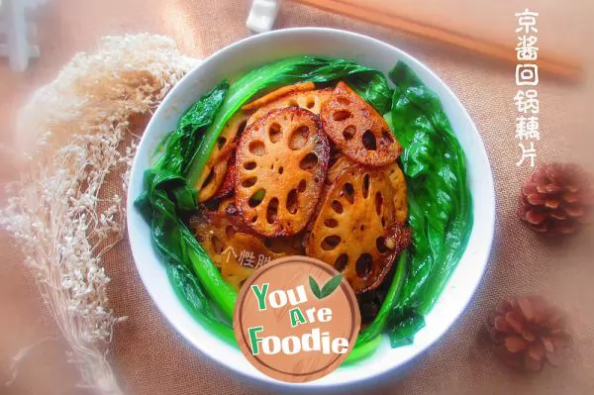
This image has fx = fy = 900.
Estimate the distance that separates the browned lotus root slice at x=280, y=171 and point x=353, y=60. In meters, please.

0.088 m.

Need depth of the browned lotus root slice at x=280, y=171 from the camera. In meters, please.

0.482 m.

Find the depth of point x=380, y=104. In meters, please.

0.517 m.

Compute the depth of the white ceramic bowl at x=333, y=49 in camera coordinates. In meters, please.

0.521 m.

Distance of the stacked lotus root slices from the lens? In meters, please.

0.480 m.

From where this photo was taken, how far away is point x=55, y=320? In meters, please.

0.526 m.

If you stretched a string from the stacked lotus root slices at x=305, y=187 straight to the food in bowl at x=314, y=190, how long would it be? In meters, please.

0.005 m.

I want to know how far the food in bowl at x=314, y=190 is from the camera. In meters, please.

0.479 m.

